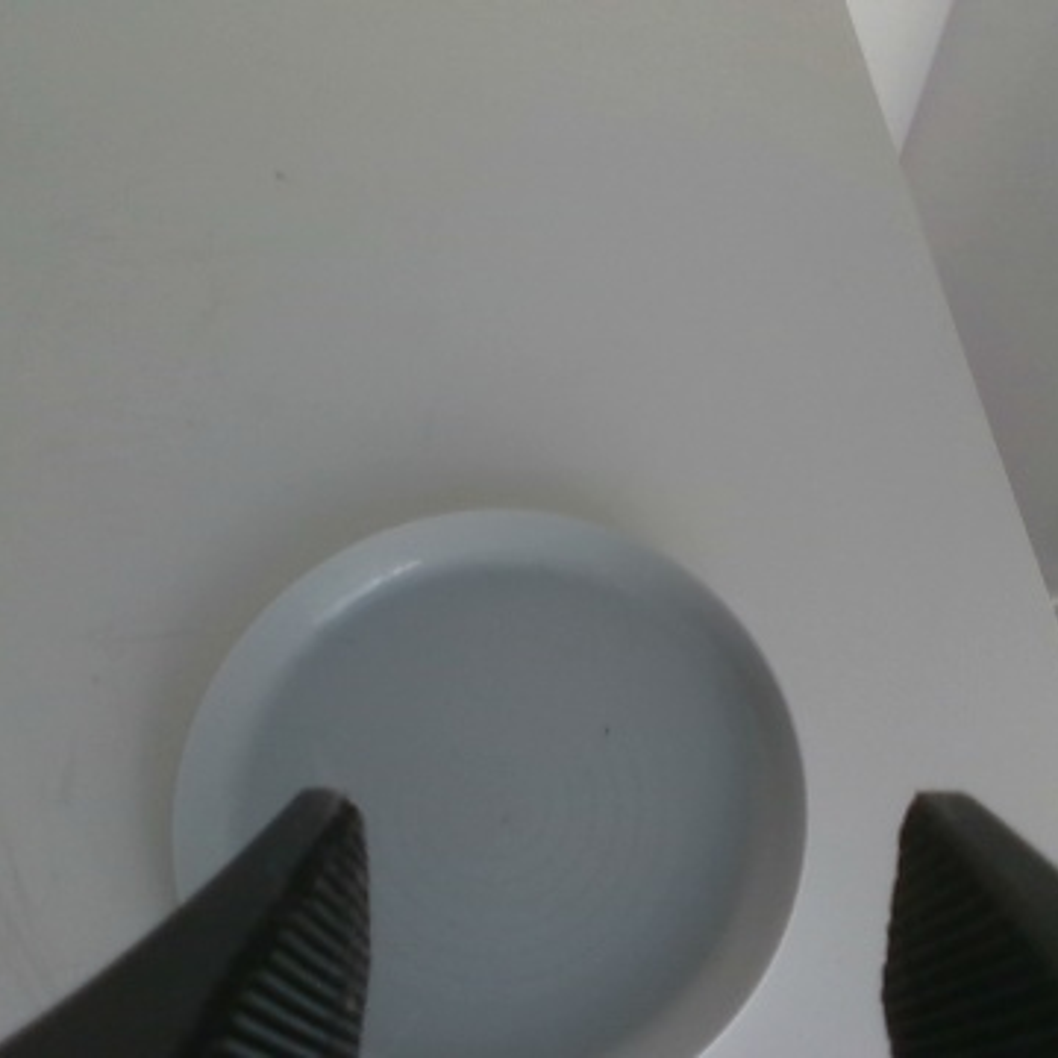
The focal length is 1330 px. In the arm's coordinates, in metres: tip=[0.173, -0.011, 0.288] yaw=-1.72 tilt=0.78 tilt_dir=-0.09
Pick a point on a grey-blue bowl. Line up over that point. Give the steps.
Grey-blue bowl: pixel (495, 771)
Going straight down, the gripper lands at: (636, 1051)
Gap right in the picture ~ -0.042 m
Gap up in the picture ~ 0.080 m
Picture right, in the arm's axes = (cos(yaw), sin(yaw)) = (cos(-1.72), sin(-1.72)) = (-0.149, -0.989)
Picture up, in the arm's axes = (-sin(yaw), cos(yaw)) = (0.989, -0.149)
Move = gap right * picture right + gap up * picture up = -0.042 * (-0.149, -0.989) + 0.080 * (0.989, -0.149) = (0.085, 0.030) m
Goal = tip + move = (0.173, -0.011) + (0.085, 0.030) = (0.258, 0.019) m
Distance to move = sqrt(0.085**2 + 0.030**2) = 0.090 m
Already lined up (within 0.02 m)? 0.090 >= 0.02, so no
